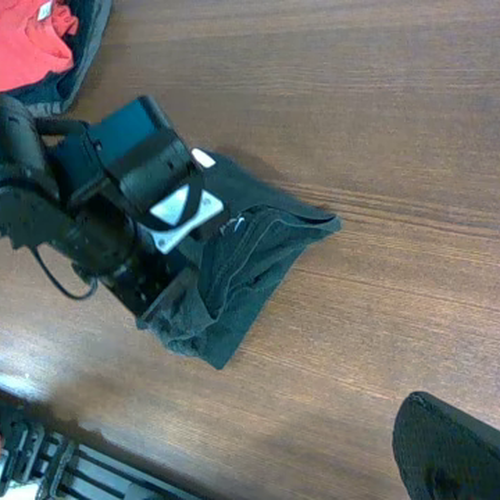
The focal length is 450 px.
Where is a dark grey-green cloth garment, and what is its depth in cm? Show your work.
Pixel: (243, 257)
Endpoints: (187, 355), (275, 189)
Size in pixels = √((275 − 187)² + (355 − 189)²) = 188 px
Actual size ≈ 21.2 cm
Distance = focal length × actual size ÷ size in pixels = 450 × 21.2 ÷ 188 = 50.7 cm
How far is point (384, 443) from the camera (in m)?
0.414
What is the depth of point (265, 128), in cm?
59.2
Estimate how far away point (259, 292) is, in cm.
50.0
